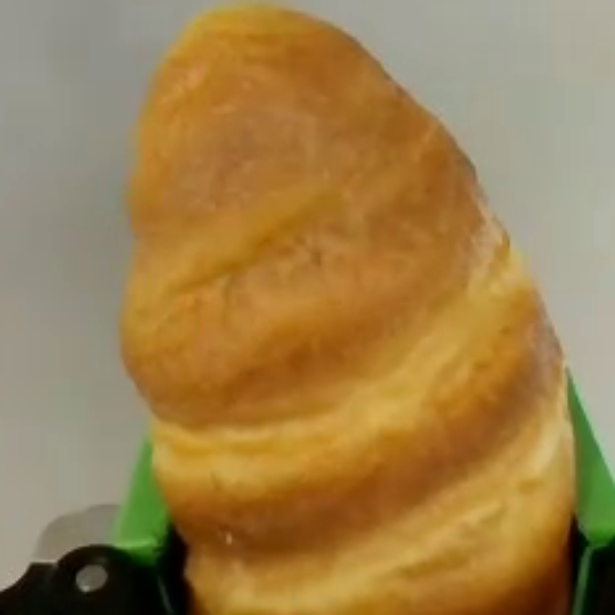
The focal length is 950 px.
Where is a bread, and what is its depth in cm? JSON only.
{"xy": [342, 358], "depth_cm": 9.6}
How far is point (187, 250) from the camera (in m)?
0.100
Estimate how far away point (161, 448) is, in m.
0.105
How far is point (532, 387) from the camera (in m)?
0.104
